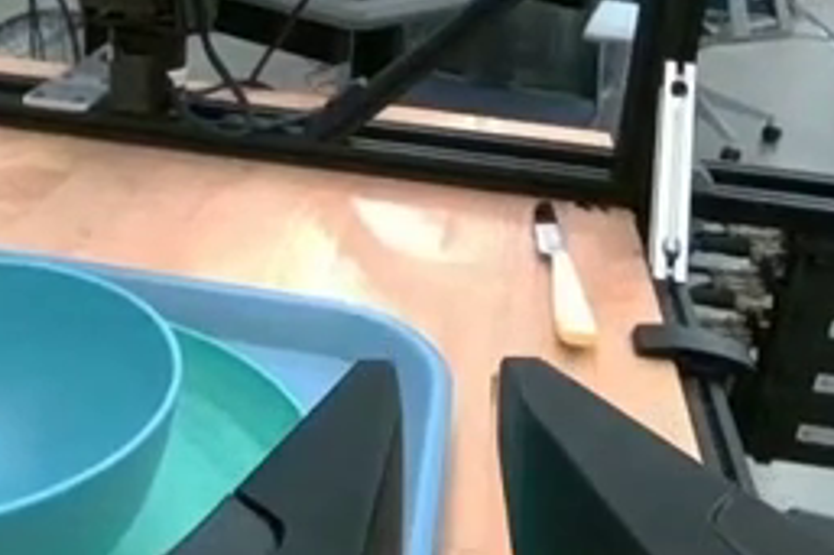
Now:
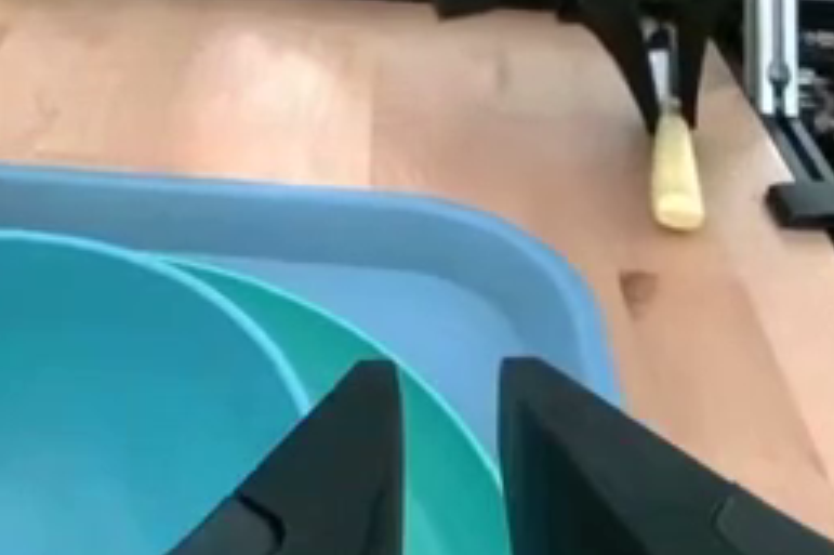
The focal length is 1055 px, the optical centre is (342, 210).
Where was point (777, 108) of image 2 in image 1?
[668, 275]
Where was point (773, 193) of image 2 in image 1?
[637, 329]
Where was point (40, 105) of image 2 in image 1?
[81, 227]
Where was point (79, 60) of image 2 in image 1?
[118, 199]
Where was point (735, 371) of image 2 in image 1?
hidden
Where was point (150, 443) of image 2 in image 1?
[93, 399]
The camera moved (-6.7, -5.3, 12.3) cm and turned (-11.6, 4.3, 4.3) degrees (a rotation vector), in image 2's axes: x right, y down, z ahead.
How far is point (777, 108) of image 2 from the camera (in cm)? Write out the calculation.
Match in image 1: (668, 275)
Lens distortion: small
Without the rotation = (668, 275) rotated by (11.6, -4.3, -4.3) degrees = (582, 40)
Parallax in x = 582 − 777 = -195 px
Pixels from centre = 582 − 342 = 240 px
Depth = (focal length × move right − pixels from centre × move ahead) ÷ parallax = (1055 × (-6.7) − 240 × 12.3) ÷ (-195) = (-7068.5 − 2952) ÷ (-195) = -10020.5 ÷ (-195) = 51.4 cm
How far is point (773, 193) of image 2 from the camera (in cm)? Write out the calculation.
Match in image 1: (637, 329)
Lens distortion: small
Without the rotation = (637, 329) rotated by (11.6, -4.3, -4.3) degrees = (553, 95)
Parallax in x = 553 − 773 = -220 px
Pixels from centre = 553 − 342 = 211 px
Depth = (focal length × move right − pixels from centre × move ahead) ÷ parallax = (1055 × (-6.7) − 211 × 12.3) ÷ (-220) = (-7068.5 − 2595.3) ÷ (-220) = -9663.8 ÷ (-220) = 43.9 cm
